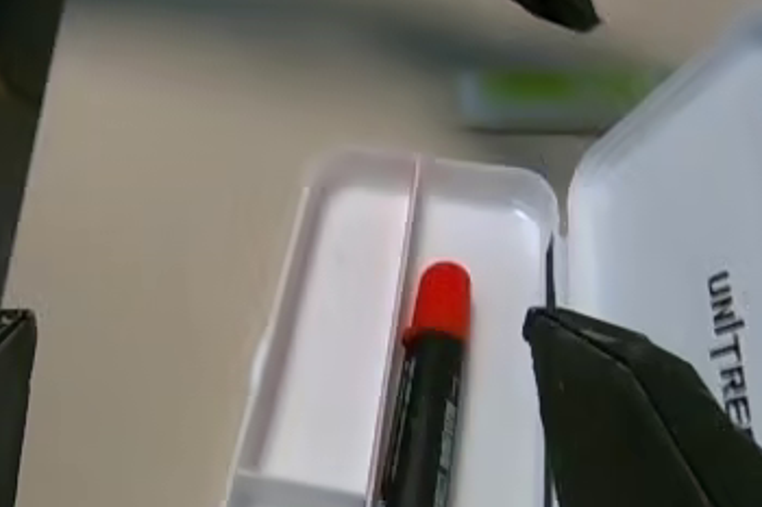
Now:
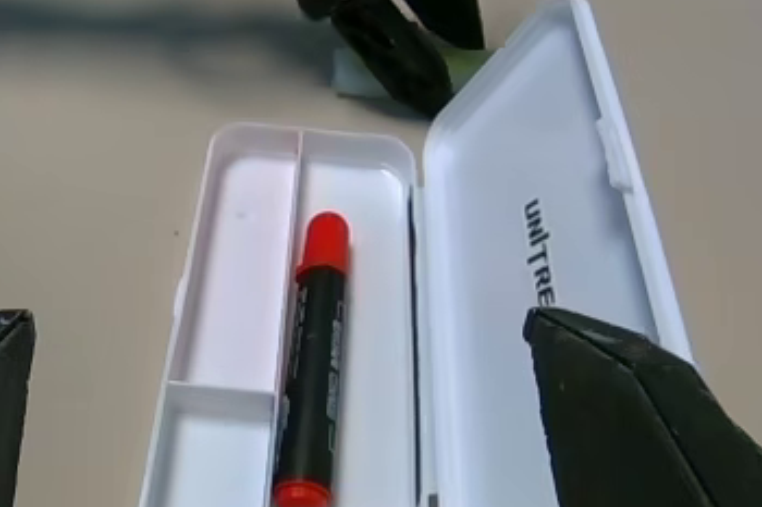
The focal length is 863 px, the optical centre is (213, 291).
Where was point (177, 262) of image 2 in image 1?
[261, 312]
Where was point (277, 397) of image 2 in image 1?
[370, 499]
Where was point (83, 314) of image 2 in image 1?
[145, 370]
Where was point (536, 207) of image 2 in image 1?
[725, 282]
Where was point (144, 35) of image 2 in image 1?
[244, 38]
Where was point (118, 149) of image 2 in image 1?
[203, 170]
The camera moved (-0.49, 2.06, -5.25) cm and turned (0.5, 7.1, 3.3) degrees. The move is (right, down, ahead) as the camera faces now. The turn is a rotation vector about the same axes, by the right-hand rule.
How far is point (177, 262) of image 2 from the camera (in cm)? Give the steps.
Same point in image 1: (261, 312)
Lens distortion: small
Without the rotation = (261, 312) rotated by (-0.5, -7.1, -3.3) degrees = (155, 320)
Disparity in y = 320 − 262 = 58 px
Pixels from centre = 320 − 291 = 29 px
Depth = (focal length × move down − pixels from centre × move ahead) / disparity = (863 × 2.06 − 29 × (-5.25)) / 58 = (1777.78 − (-152.25)) / 58 = 1930.03 / 58 = 33.3 cm
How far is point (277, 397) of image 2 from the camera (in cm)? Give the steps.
Same point in image 1: (370, 499)
Lens distortion: small
Without the rotation = (370, 499) rotated by (-0.5, -7.1, -3.3) degrees = (273, 497)
Disparity in y = 497 − 397 = 100 px
Pixels from centre = 497 − 291 = 206 px
Depth = (focal length × move down − pixels from centre × move ahead) / disparity = (863 × 2.06 − 206 × (-5.25)) / 100 = (1777.78 − (-1081.5)) / 100 = 2859.28 / 100 = 28.6 cm
